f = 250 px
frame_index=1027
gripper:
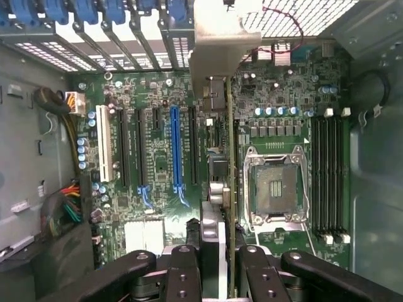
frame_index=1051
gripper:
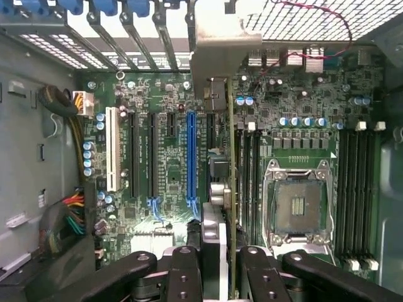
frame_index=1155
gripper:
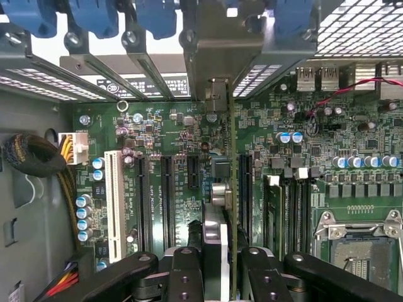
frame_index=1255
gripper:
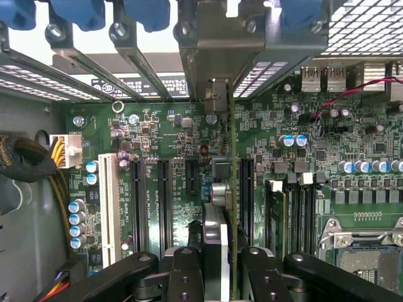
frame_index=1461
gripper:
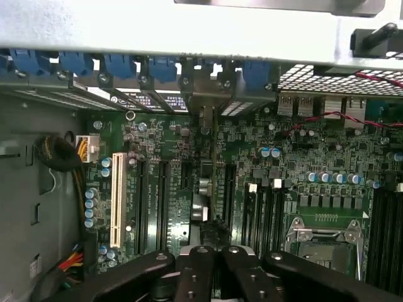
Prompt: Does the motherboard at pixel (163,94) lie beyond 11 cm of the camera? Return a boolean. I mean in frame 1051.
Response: True

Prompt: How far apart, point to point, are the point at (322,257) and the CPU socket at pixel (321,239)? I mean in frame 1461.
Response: Best guess: 1.8 cm.

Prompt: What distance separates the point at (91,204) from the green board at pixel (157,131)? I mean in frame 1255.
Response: 7.5 cm

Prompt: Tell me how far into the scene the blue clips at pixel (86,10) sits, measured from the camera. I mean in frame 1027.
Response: Close to 16.3 cm.

